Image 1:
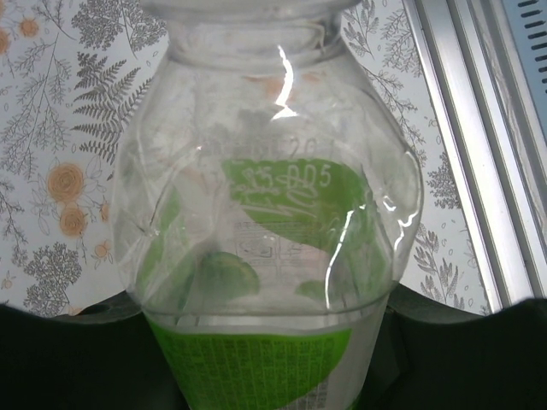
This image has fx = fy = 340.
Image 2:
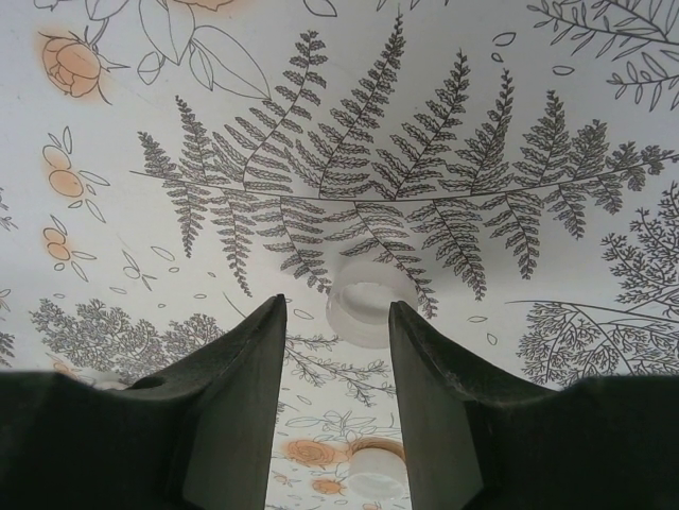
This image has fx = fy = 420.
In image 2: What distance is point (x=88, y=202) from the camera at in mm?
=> around 153 millimeters
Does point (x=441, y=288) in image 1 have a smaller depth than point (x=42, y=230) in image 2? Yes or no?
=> no
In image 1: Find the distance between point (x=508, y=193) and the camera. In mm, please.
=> around 307 millimeters
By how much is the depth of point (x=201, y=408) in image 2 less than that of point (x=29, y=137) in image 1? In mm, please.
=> 286 millimeters
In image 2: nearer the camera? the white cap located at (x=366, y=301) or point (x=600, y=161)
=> point (x=600, y=161)
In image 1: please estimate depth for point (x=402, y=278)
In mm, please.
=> around 305 millimeters
